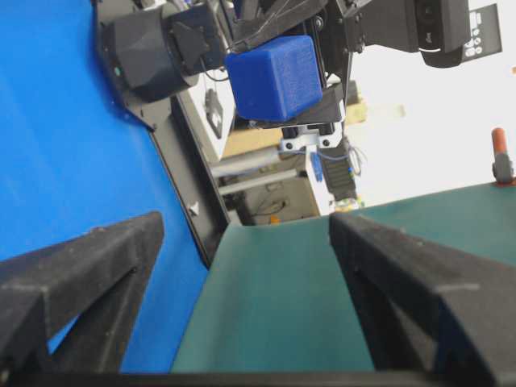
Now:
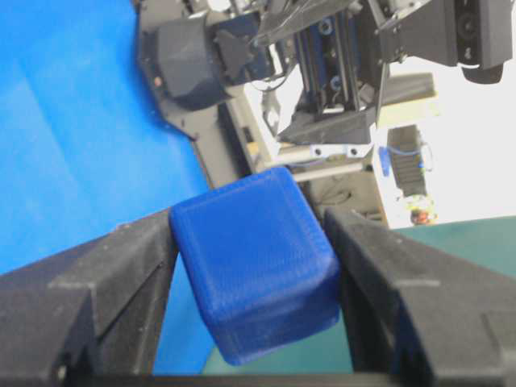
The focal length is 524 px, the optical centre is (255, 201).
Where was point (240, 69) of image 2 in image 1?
[196, 59]
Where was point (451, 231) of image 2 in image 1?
[397, 210]
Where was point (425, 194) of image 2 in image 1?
[355, 197]
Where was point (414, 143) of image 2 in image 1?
[343, 148]
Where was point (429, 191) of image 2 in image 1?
[358, 194]
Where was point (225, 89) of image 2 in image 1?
[183, 78]
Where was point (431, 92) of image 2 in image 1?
[355, 99]
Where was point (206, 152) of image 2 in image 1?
[163, 145]
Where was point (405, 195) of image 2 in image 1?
[336, 199]
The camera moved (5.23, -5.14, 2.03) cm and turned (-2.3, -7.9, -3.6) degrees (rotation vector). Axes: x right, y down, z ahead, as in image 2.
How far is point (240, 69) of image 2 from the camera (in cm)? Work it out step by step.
Same point in image 1: (196, 59)
Lens distortion: small
With the camera's turn undone = (196, 59) rotated by (2.3, 7.9, 3.6) degrees = (278, 36)
Disparity in x = 278 - 240 = 38 px
Pixels from centre = 278 - 255 = 23 px
Depth = (focal length * move right - pixels from centre * move ahead) / disparity = (524 * 5.23 - 23 * 2.03) / 38 = (2740.52 - 46.69) / 38 = 2693.83 / 38 = 70.9 cm
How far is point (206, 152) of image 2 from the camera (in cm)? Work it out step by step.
Same point in image 1: (163, 145)
Lens distortion: small
With the camera's turn undone = (163, 145) rotated by (2.3, 7.9, 3.6) degrees = (240, 121)
Disparity in x = 240 - 206 = 34 px
Pixels from centre = 240 - 255 = -15 px
Depth = (focal length * move right - pixels from centre * move ahead) / disparity = (524 * 5.23 - (-15) * 2.03) / 34 = (2740.52 - (-30.45)) / 34 = 2770.97 / 34 = 81.5 cm
